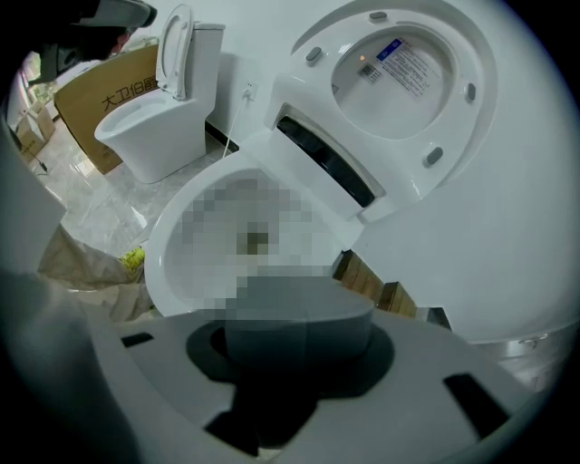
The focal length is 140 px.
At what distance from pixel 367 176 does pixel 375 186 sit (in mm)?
30

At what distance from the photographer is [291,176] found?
340 millimetres

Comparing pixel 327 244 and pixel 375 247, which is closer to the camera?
pixel 327 244

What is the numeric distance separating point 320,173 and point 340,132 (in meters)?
0.10

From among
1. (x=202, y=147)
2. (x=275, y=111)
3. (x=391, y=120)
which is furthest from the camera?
(x=202, y=147)

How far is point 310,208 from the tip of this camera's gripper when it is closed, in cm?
27.0

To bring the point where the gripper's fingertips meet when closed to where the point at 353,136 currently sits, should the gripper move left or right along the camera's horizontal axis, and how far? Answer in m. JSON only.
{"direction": "right", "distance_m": 0.131}

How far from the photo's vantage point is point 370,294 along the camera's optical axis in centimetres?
74.9

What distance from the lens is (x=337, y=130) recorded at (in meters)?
0.23

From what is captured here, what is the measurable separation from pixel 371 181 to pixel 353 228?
132mm

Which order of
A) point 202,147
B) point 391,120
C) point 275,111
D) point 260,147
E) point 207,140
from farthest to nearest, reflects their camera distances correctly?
point 207,140, point 202,147, point 260,147, point 275,111, point 391,120

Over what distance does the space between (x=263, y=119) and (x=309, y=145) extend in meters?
0.45

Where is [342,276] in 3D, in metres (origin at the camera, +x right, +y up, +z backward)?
(0.287, -0.255, -0.717)

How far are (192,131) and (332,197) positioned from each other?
801 mm

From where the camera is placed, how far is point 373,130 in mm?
252

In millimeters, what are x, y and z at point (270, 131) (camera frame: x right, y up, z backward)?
(-56, 275, -327)

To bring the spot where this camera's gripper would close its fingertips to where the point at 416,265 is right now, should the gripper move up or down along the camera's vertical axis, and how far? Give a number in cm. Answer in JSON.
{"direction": "down", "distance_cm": 13.3}

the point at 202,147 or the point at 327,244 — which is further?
the point at 202,147

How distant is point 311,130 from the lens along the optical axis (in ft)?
0.94

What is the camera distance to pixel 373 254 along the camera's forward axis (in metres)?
0.72

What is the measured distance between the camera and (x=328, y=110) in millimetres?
213

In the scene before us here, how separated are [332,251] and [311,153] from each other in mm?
258

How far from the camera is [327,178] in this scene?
0.31 meters

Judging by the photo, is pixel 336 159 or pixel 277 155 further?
pixel 277 155

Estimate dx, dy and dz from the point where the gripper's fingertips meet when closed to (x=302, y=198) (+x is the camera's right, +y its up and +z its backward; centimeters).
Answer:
(3.7, 13.9, -23.8)

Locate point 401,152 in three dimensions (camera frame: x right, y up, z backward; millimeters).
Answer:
(207, 146, -192)

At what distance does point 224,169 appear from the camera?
1.061 ft
